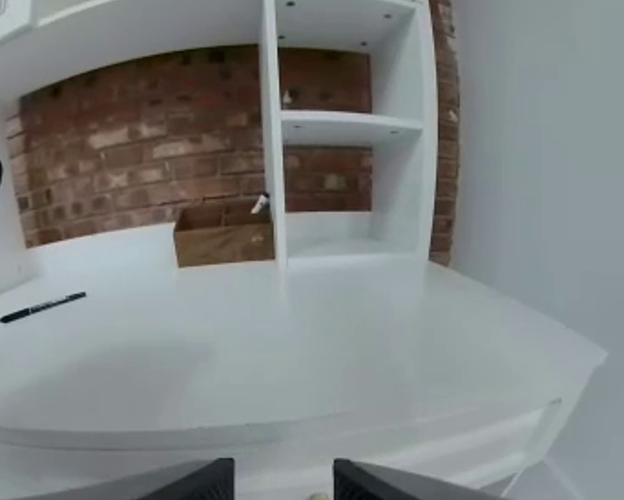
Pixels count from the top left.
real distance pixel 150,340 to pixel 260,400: 148 millimetres
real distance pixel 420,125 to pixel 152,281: 549 millimetres
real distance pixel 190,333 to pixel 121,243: 515 millimetres
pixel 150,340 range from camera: 235 millimetres
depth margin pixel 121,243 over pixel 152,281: 184 millimetres
